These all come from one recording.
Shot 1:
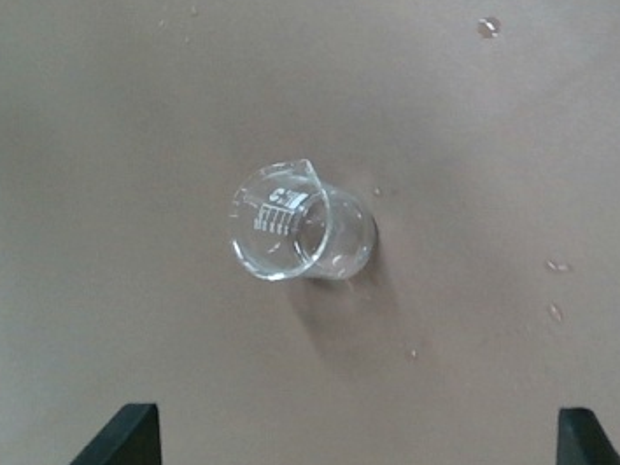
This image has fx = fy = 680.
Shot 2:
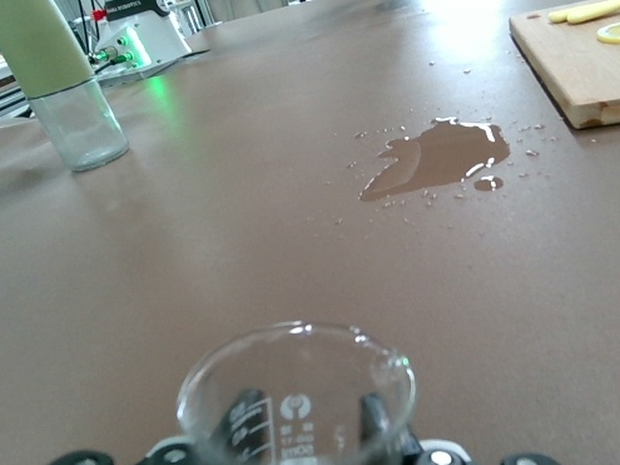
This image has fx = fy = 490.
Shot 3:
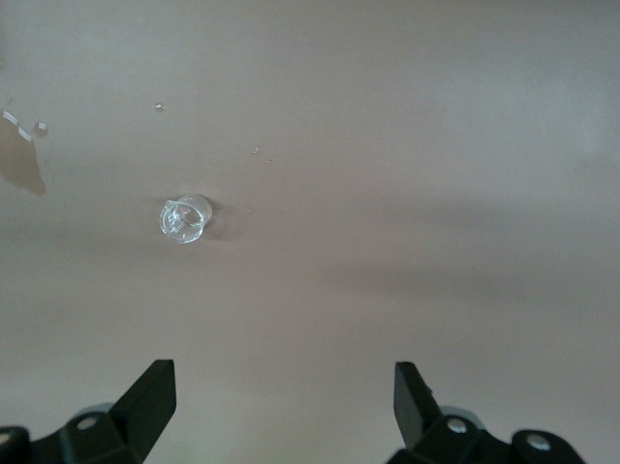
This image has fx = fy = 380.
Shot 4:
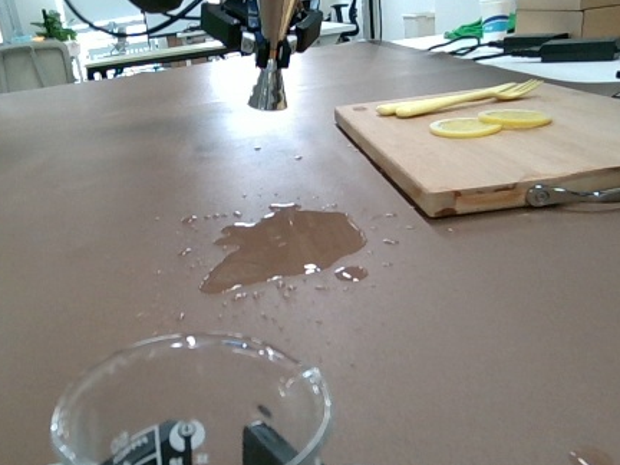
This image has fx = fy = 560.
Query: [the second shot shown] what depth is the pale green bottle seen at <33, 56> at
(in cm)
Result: 49.6 cm.
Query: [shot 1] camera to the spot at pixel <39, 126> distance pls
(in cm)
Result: 44.7 cm.
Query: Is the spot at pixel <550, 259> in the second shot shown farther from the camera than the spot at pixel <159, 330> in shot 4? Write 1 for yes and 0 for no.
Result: 0
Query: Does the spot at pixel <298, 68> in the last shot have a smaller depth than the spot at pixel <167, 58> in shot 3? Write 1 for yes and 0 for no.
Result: 0
